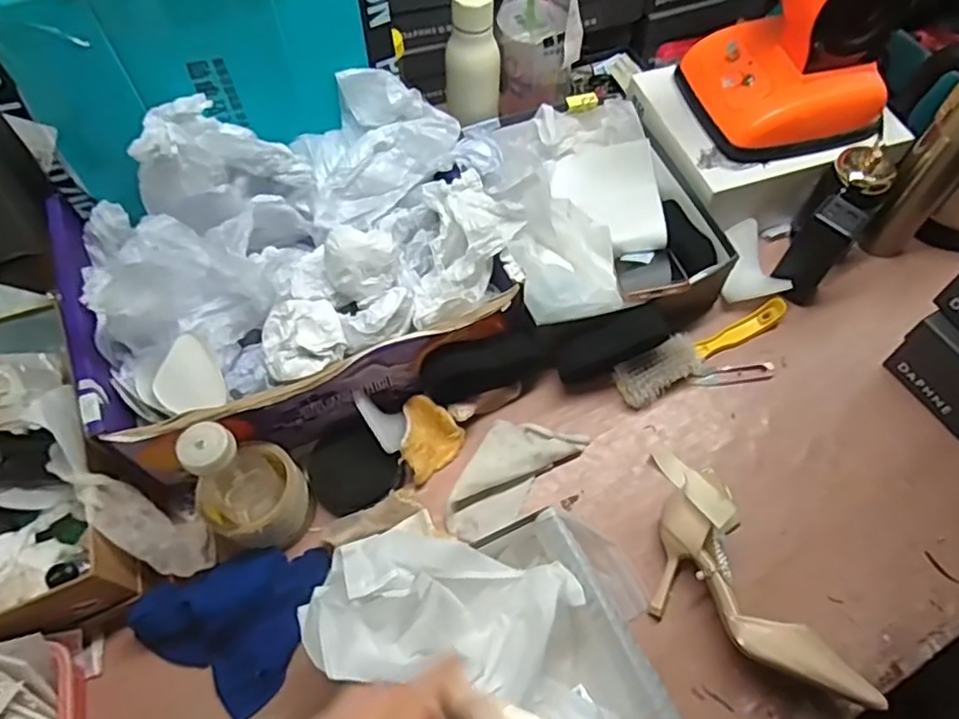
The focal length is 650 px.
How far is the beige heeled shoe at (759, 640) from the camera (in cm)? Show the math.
Edge pixels: (663, 448), (861, 707)
Physical span parallel to the image plane ≈ 30.1 cm
Span in the image = √((861 - 663)² + (707 - 448)²) = 326 px
Distance = focal length · physical span / span in the image = 650 · 30.1 / 326 = 60.0 cm
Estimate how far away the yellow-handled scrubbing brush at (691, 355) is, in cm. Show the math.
Edge pixels: (612, 378), (787, 309)
Physical span parallel to the image plane ≈ 22.1 cm
Span in the image = √((787 - 612)² + (378 - 309)²) = 188 px
Distance = focal length · physical span / span in the image = 650 · 22.1 / 188 = 76.4 cm
